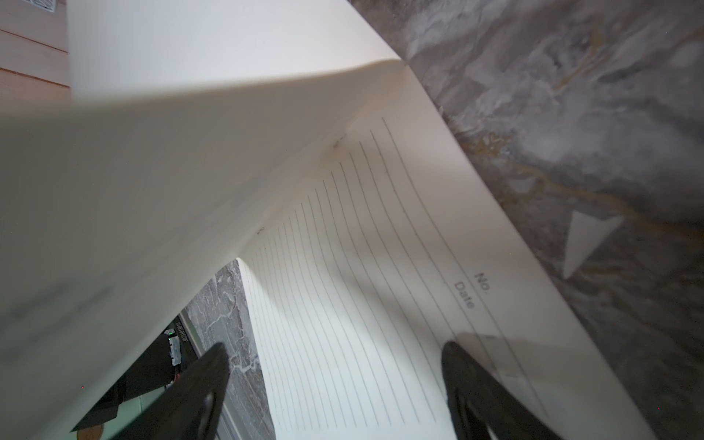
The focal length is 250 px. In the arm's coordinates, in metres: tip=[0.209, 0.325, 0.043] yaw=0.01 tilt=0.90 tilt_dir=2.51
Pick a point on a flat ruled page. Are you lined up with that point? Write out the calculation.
Flat ruled page: pixel (362, 285)
Where the gripper would land if lowered straight down: (387, 332)
Gap right in the image ~ -0.016 m
Gap up in the image ~ 0.019 m
Image right, in the arm's axes = (cos(yaw), sin(yaw)) = (cos(0.01), sin(0.01)) = (1.000, 0.010)
Image up, in the arm's axes = (-sin(yaw), cos(yaw)) = (-0.010, 1.000)
Move = gap right * image right + gap up * image up = -0.016 * (1.000, 0.010) + 0.019 * (-0.010, 1.000) = (-0.016, 0.019) m
Target = tip + move = (0.209, 0.325) + (-0.016, 0.019) = (0.193, 0.344) m
Distance to move = sqrt((-0.016)**2 + 0.019**2) = 0.025 m
Lined up (within 0.02 m)? 0.025 >= 0.02, so no
